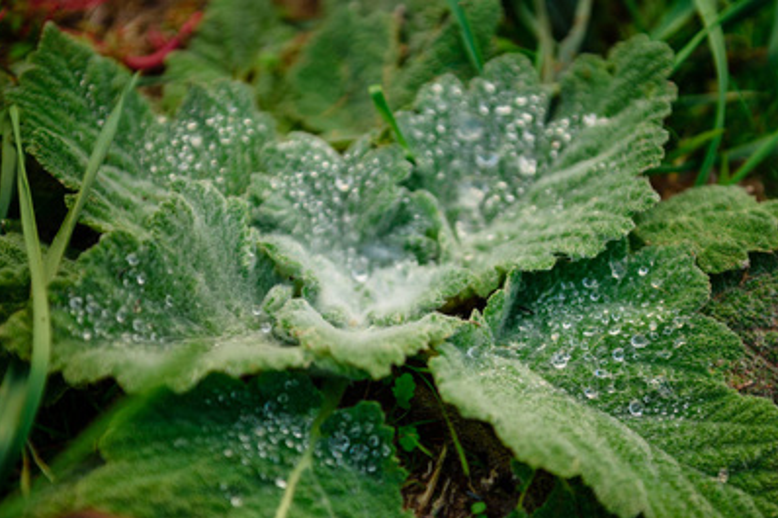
What distance is the blade of grass @ column 86, row 182 from the camera at in meters? -> 0.307 metres
